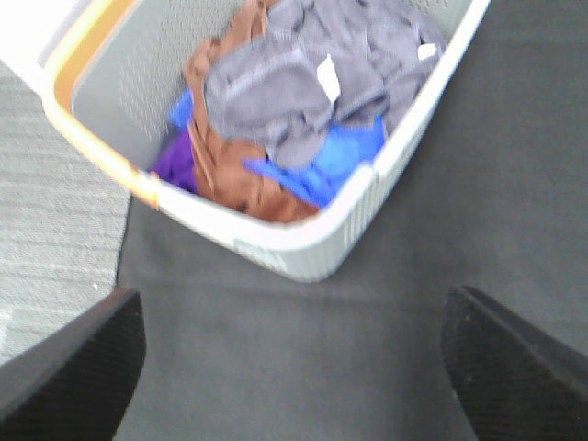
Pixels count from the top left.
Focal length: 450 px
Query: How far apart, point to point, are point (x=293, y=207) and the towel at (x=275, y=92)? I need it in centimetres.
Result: 11 centimetres.
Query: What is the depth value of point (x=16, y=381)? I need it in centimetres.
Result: 7 centimetres.
